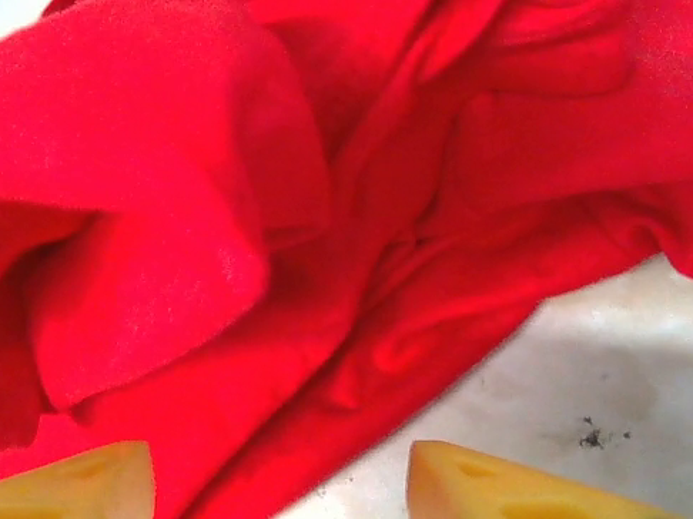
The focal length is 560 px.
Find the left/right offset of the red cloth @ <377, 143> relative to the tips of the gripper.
right: 23 mm
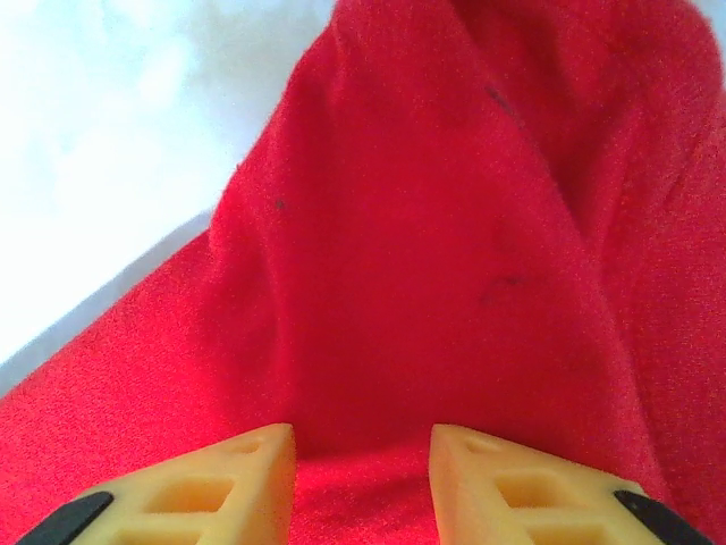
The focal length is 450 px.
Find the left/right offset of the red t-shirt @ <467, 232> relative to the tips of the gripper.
right: 20 mm
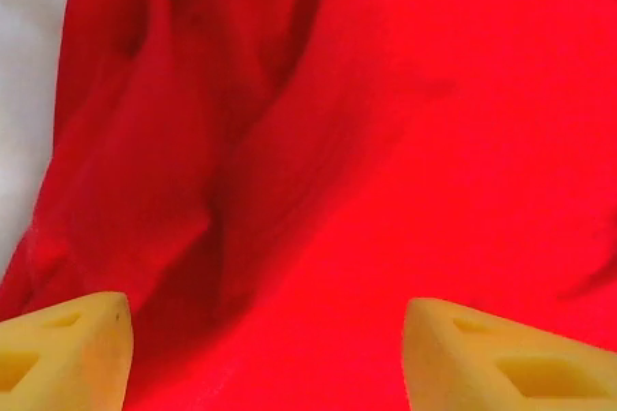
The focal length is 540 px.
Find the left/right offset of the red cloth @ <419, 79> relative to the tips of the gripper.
right: 57 mm
